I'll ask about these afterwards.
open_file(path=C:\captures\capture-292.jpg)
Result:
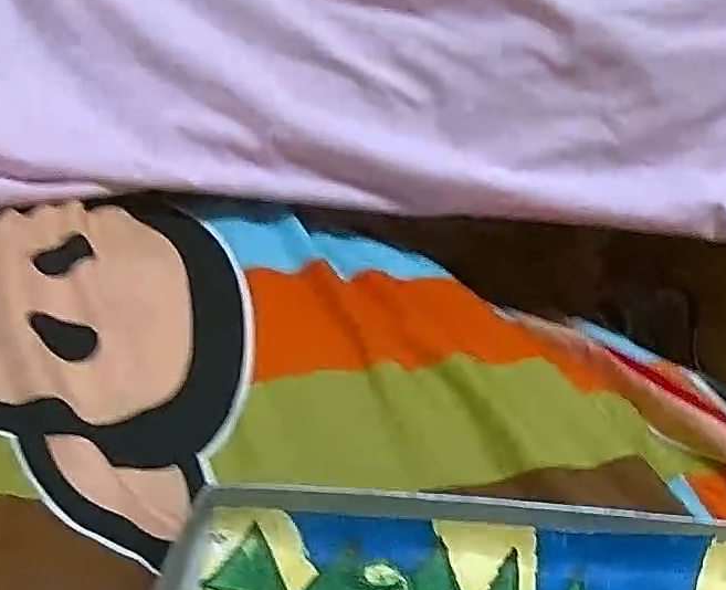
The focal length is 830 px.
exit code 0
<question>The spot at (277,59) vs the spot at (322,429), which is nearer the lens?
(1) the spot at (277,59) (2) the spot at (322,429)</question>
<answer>(2)</answer>
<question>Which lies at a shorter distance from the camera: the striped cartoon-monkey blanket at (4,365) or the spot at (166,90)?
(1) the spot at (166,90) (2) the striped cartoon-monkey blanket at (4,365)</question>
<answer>(2)</answer>
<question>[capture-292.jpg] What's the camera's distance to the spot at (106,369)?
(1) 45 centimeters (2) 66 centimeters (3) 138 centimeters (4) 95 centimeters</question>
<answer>(1)</answer>
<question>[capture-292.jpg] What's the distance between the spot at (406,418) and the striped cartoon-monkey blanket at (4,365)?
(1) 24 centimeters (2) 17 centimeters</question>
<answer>(1)</answer>
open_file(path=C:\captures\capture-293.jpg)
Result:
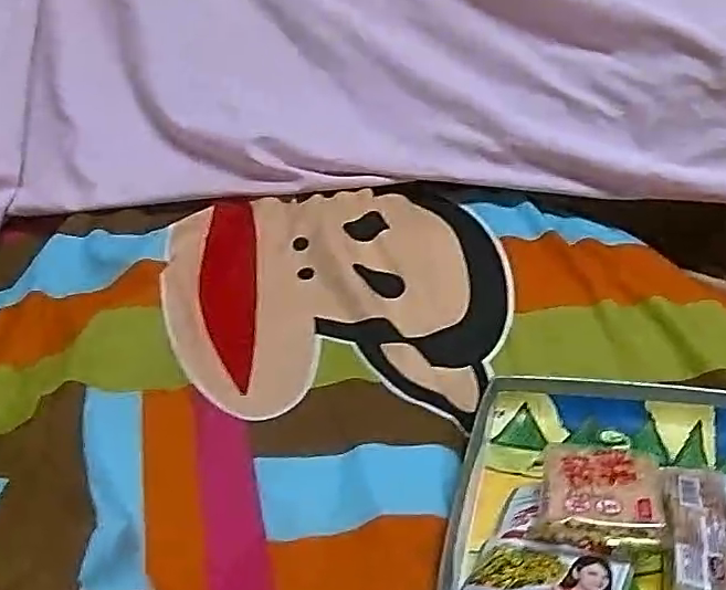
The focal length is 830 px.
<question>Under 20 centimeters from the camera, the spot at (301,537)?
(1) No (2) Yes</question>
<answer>(1)</answer>
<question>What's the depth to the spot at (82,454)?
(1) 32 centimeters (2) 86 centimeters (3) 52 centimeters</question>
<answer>(3)</answer>
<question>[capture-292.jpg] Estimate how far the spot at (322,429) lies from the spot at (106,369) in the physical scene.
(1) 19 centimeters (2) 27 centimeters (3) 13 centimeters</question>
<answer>(3)</answer>
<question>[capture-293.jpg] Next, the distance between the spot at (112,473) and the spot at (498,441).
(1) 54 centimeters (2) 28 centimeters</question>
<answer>(2)</answer>
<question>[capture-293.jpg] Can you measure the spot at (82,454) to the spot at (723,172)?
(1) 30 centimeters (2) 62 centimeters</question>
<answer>(2)</answer>
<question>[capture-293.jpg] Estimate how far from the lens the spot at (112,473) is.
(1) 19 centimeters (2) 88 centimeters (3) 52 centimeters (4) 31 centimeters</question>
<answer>(3)</answer>
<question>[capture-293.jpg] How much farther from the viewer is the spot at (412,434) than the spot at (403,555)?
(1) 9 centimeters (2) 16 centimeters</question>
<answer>(1)</answer>
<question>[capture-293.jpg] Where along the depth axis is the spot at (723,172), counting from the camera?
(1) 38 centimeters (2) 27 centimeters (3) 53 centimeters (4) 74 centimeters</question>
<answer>(4)</answer>
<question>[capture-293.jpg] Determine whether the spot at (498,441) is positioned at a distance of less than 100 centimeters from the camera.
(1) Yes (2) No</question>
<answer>(1)</answer>
